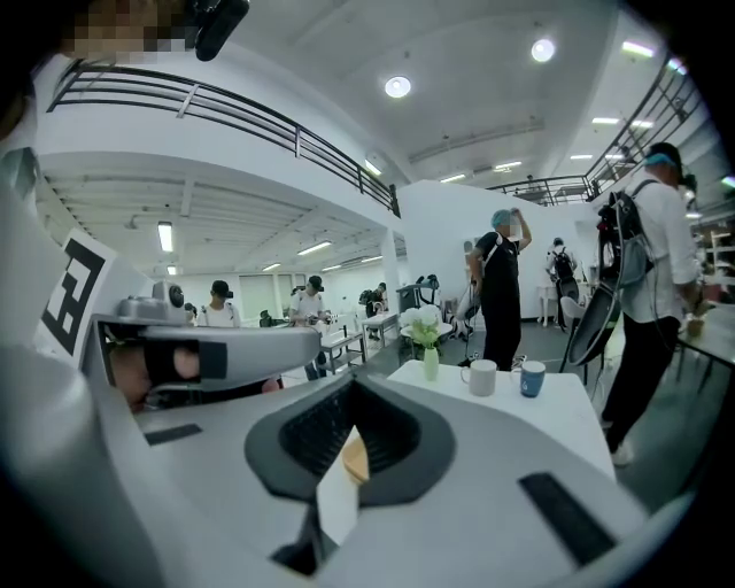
The camera depth at the spot at (307, 206) is 2.59 m.
The camera depth at the spot at (439, 231) is 3.62 m.
The camera depth at the spot at (498, 207) is 2.85 m.
The camera depth at the spot at (384, 141) is 3.75 m.
The camera depth at the spot at (465, 247) is 3.31 m.
The camera depth at the spot at (326, 176) is 2.25 m.
